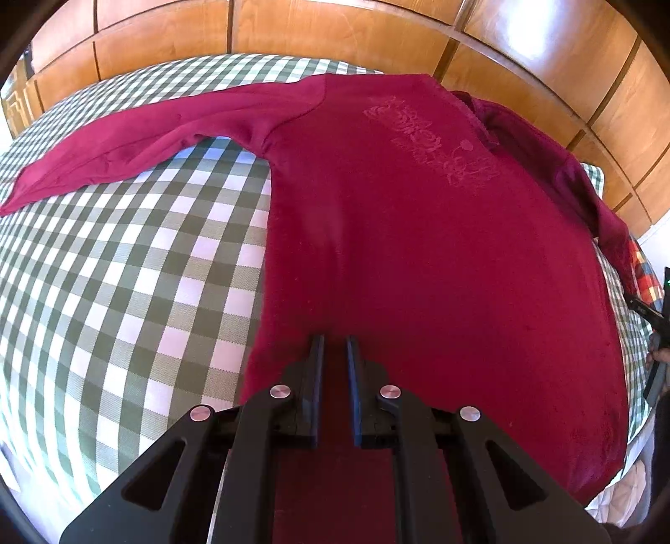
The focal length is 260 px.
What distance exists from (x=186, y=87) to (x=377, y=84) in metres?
0.24

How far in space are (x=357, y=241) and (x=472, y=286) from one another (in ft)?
0.24

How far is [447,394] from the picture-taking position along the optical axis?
108 mm

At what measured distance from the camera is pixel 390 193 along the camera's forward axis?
15.6cm

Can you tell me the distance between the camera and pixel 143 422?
77 mm

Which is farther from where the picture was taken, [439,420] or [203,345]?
[203,345]

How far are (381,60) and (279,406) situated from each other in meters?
0.51

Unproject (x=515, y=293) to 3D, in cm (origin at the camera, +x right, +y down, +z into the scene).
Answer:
(12.2, 1.4, 14.0)

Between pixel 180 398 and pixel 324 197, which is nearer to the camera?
pixel 180 398

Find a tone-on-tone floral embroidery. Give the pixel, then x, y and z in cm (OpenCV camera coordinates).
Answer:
(431, 142), at (8.6, -11.5, 19.1)

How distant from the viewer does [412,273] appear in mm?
134

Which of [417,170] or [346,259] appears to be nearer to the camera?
[346,259]

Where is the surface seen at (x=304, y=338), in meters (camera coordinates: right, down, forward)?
(-0.013, 0.029, 0.110)

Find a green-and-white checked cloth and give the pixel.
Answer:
[117, 285]

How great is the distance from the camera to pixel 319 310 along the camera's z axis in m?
0.12

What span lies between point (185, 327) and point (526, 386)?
19.5 cm

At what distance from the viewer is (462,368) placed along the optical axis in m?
0.12

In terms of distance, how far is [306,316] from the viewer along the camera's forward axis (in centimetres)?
11.5

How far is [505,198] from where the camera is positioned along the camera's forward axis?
0.18 m
